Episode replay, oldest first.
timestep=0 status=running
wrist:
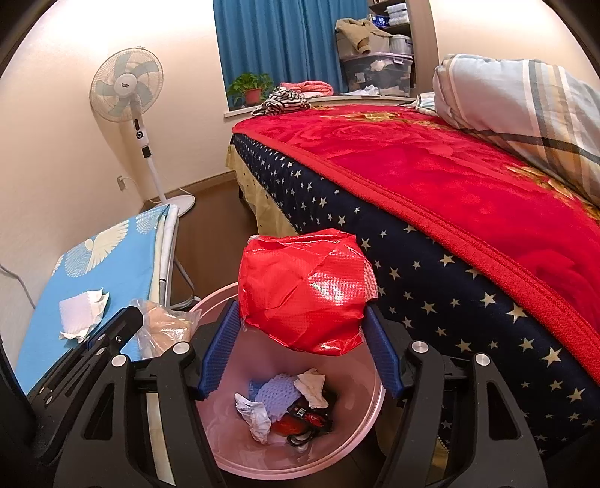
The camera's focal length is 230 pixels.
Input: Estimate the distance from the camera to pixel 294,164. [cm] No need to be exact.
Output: Maybe 33 cm.
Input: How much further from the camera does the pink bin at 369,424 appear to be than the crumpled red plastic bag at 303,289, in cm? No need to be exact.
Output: Around 4 cm, I think.
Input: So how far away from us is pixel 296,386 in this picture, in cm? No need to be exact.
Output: Approximately 36 cm.
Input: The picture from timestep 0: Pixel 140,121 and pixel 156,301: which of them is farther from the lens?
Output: Probably pixel 140,121.
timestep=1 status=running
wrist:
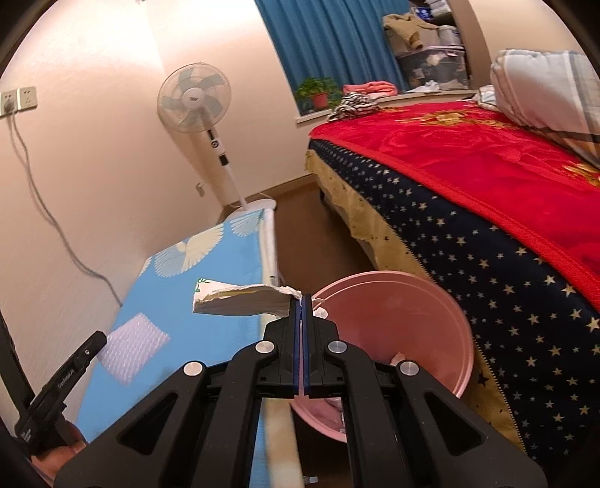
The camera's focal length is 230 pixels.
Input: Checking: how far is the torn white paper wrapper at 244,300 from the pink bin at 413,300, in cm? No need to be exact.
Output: Around 29 cm.
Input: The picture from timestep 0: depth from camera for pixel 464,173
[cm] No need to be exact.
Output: It's 18 cm away.
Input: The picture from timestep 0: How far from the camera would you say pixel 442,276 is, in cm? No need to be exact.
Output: I'd estimate 13 cm.
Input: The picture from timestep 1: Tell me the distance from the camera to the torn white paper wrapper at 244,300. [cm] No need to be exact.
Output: I'd estimate 12 cm.
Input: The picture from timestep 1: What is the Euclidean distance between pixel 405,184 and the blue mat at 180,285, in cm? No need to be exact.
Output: I'd say 51 cm.
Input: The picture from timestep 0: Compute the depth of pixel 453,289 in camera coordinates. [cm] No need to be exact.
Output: Looks like 12 cm.
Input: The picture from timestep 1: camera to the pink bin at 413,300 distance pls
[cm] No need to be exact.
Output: Somewhere near 32 cm.
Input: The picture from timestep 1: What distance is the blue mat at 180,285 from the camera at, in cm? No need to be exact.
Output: 49 cm or so.
